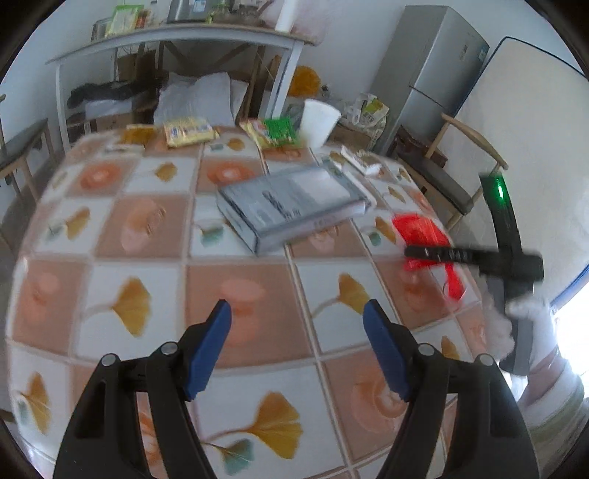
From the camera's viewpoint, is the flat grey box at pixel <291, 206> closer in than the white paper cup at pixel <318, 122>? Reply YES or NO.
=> YES
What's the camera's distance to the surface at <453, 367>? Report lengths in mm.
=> About 62 mm.
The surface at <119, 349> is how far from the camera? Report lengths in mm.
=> 116 mm from the camera.
